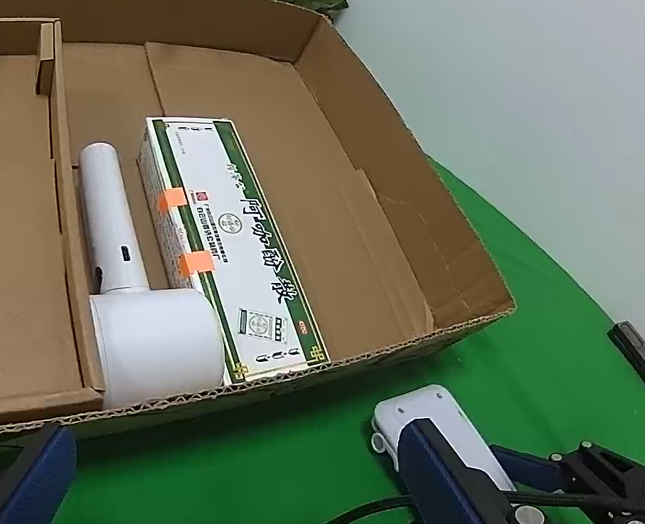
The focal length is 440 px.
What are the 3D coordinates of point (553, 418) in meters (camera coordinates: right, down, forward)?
(0.200, 0.122, 0.314)

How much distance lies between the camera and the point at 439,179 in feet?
1.050

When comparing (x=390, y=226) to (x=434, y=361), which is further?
(x=390, y=226)

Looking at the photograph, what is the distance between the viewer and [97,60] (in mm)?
307

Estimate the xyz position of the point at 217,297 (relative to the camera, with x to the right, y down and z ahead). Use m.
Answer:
(-0.050, 0.017, 0.203)

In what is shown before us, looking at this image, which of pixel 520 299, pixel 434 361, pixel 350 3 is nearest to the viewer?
pixel 434 361

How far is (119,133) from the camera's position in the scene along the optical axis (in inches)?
10.78

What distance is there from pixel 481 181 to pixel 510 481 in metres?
0.617

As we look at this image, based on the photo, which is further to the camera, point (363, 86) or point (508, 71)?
point (508, 71)

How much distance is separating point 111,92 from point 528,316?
0.450 metres

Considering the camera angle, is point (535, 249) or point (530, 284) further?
point (535, 249)

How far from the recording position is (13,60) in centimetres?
21.7

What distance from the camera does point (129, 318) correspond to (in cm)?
15.7

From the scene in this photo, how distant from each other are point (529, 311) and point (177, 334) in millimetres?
404

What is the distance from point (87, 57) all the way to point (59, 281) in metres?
0.252

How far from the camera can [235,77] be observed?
0.377 metres

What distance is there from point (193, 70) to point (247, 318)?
261 mm

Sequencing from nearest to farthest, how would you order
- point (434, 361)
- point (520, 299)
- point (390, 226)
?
point (434, 361)
point (390, 226)
point (520, 299)

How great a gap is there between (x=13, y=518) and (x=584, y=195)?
2.416 ft

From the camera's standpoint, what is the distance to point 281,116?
37.6cm

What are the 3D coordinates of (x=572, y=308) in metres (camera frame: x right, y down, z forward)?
(0.344, 0.053, 0.522)

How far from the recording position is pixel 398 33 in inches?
32.88

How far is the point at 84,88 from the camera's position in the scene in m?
0.282
